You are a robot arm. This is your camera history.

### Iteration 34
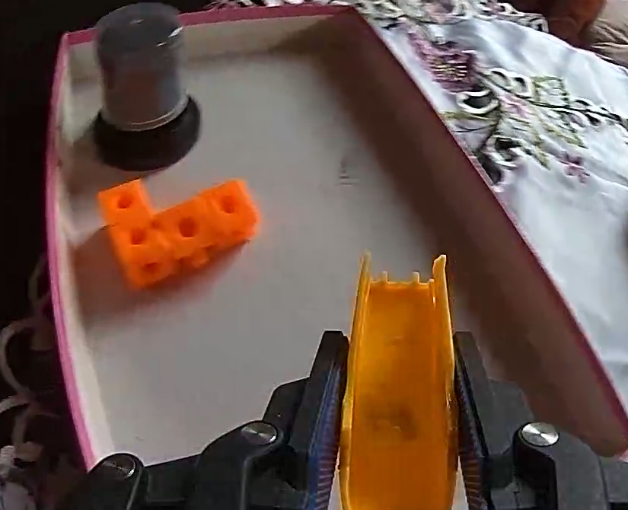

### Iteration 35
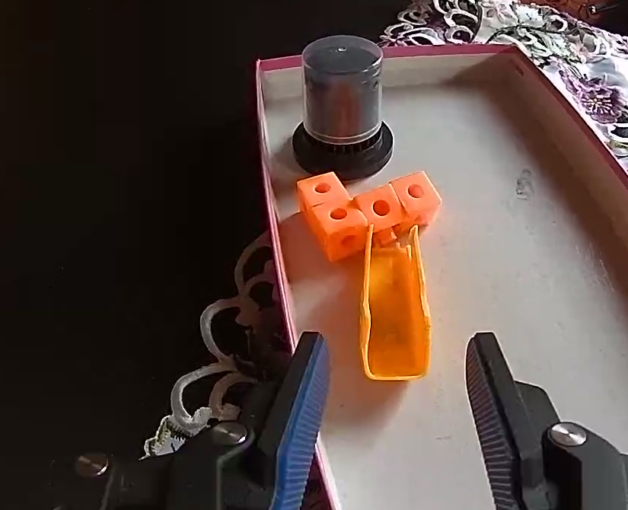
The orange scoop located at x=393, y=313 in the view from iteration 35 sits 193 mm from the camera.

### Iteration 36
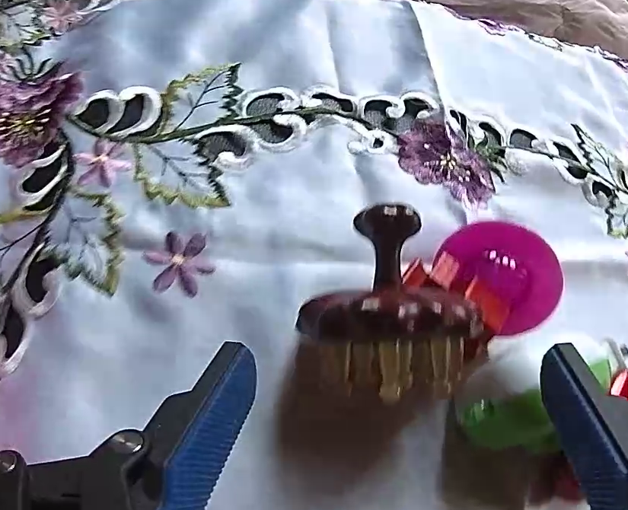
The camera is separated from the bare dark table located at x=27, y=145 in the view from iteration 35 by 291 mm.

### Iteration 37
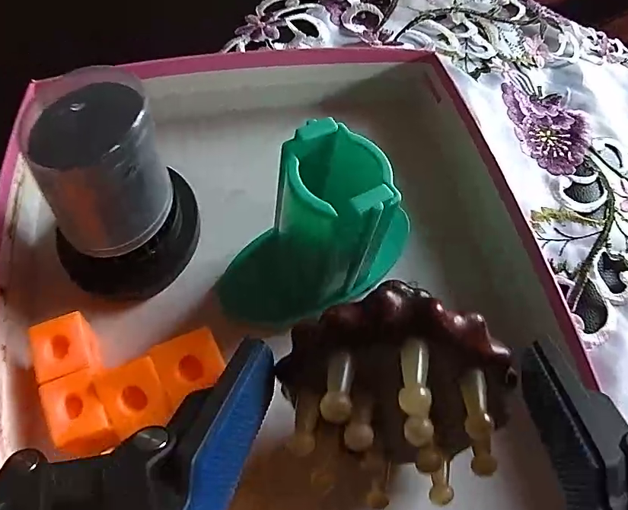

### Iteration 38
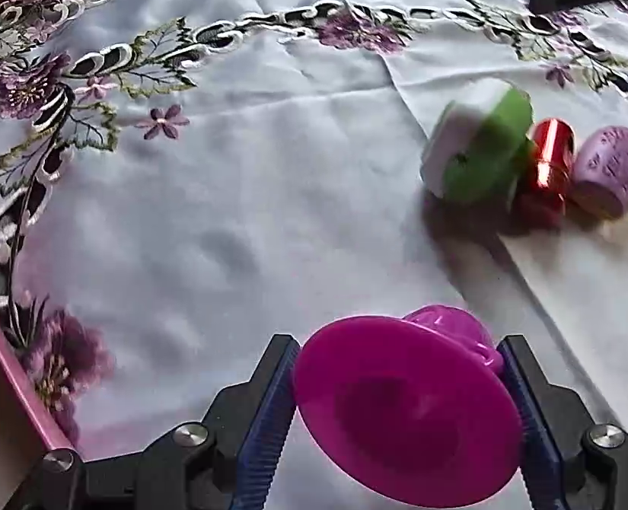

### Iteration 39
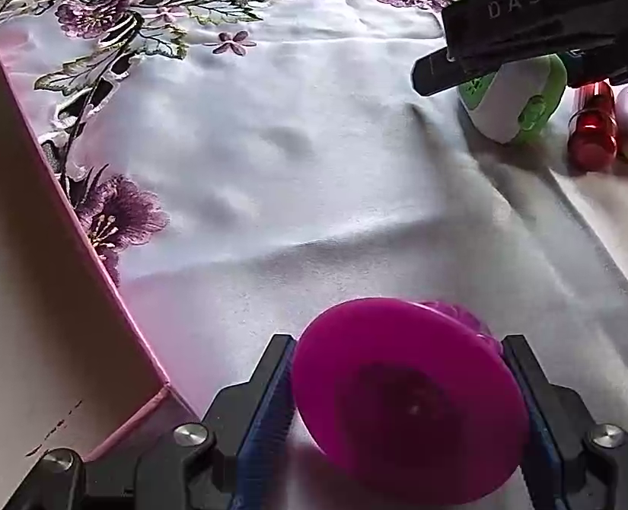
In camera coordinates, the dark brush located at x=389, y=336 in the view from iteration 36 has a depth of 136 mm.
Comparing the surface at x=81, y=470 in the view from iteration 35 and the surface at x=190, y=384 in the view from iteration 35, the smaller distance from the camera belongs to the surface at x=81, y=470 in the view from iteration 35.
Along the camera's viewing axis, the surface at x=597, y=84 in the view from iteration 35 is 328 mm out.
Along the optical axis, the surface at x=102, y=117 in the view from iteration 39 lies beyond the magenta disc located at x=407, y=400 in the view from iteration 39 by 105 mm.
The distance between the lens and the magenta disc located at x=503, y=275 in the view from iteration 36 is 179 mm.
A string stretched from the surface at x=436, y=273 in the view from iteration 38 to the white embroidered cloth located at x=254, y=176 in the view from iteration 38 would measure 92 mm.
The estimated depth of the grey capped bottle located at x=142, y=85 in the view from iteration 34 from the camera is 183 mm.
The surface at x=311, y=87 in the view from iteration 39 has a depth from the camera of 218 mm.
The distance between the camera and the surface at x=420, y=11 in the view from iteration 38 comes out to 323 mm.
